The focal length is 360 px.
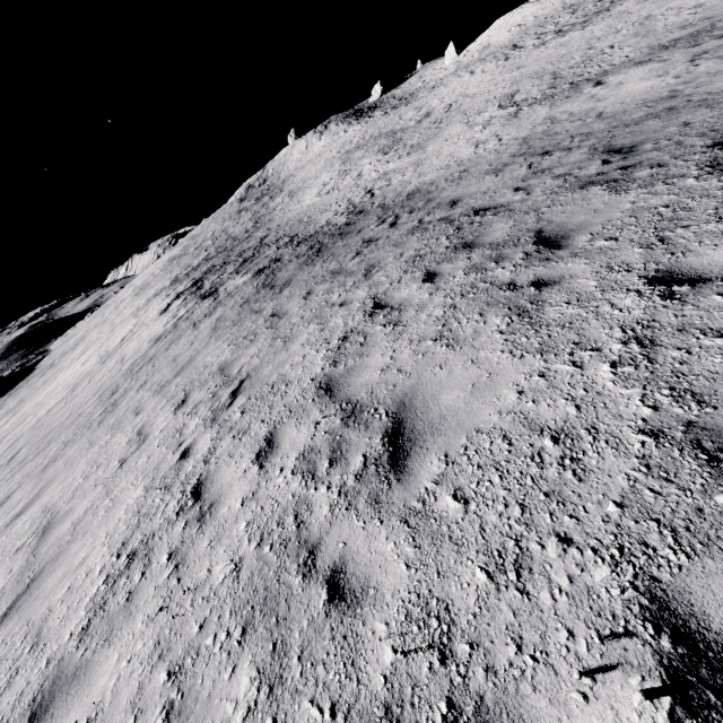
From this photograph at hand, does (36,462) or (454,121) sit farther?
(454,121)

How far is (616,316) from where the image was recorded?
11.4 feet

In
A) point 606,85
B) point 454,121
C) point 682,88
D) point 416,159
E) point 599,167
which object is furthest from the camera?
point 454,121

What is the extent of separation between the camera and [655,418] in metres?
2.49

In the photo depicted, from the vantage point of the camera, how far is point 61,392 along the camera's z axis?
18.2 meters

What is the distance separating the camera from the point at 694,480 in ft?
6.87

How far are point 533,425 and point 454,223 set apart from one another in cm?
703

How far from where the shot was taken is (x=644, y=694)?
1524 millimetres

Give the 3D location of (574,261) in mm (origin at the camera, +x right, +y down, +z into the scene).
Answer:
(2766, -1299, 4695)

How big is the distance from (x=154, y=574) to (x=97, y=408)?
389 inches

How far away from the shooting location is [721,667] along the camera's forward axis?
4.99ft

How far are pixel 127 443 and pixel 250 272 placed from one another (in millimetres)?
11621

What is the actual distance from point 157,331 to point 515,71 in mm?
31098

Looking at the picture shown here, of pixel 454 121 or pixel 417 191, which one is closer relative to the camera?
pixel 417 191

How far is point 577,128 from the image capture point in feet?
37.1

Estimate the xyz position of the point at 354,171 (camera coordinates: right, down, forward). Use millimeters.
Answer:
(-684, -17739, 33688)

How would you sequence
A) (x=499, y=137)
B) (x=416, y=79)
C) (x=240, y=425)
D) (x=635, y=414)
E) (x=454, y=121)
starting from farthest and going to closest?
(x=416, y=79), (x=454, y=121), (x=499, y=137), (x=240, y=425), (x=635, y=414)

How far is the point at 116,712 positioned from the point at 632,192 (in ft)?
27.9

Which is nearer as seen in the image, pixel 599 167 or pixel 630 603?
pixel 630 603

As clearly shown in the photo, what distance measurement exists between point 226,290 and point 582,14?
40.4 metres

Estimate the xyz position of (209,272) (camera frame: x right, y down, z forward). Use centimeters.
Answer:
(-1074, -627, 2555)

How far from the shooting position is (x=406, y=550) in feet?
8.70

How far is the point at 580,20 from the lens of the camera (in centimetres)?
2945
